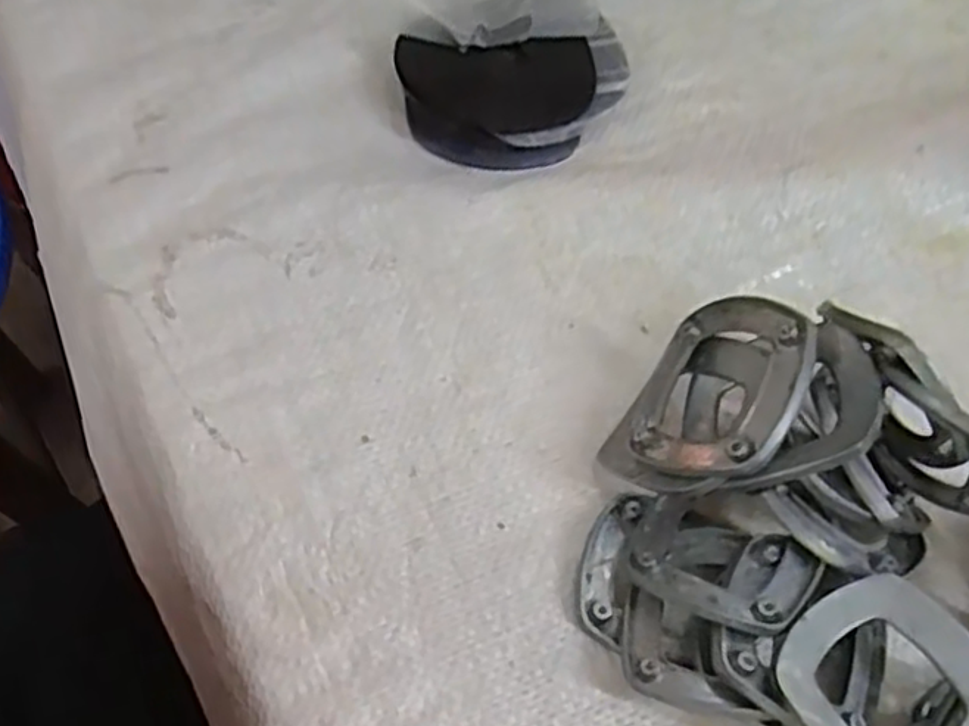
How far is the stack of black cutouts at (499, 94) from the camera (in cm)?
37.8
